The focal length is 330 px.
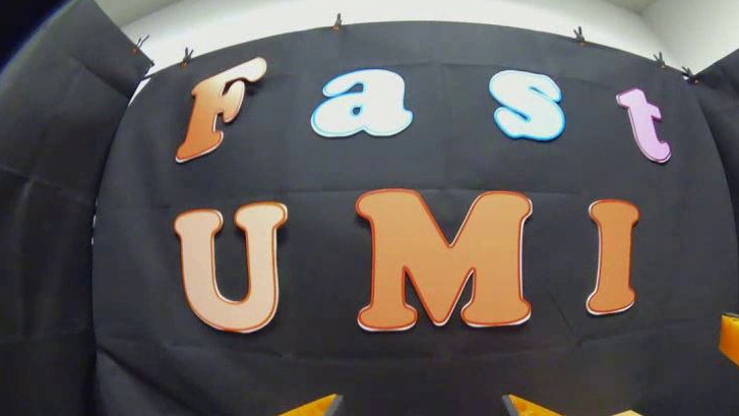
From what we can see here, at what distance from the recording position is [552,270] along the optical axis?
644 millimetres

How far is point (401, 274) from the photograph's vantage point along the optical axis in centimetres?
67.6

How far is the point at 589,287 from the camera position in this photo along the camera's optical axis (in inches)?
24.51

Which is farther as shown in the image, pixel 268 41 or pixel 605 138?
pixel 268 41

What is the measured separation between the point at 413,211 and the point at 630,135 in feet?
2.262

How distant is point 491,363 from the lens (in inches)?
24.19

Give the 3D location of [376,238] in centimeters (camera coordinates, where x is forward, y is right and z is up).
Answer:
(70.0, 1.5, -7.4)

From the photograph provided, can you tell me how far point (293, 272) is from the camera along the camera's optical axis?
70.8 cm

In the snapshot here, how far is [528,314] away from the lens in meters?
0.624

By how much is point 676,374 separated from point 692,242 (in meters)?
0.474

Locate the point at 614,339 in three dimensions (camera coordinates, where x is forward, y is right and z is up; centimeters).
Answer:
(58.1, 61.2, -34.7)

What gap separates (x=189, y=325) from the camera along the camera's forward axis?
0.710 m

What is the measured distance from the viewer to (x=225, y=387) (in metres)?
0.669

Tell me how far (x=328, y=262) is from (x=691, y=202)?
1073 millimetres

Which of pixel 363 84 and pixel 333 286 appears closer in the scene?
pixel 333 286

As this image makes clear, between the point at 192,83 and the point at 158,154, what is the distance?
0.931 feet

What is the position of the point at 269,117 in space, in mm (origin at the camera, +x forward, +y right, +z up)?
(816, -267, 281)

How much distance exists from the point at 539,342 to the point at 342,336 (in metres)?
0.459

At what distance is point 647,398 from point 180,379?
135.4cm

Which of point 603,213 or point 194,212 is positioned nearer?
point 603,213

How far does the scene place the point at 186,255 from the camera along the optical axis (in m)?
0.753
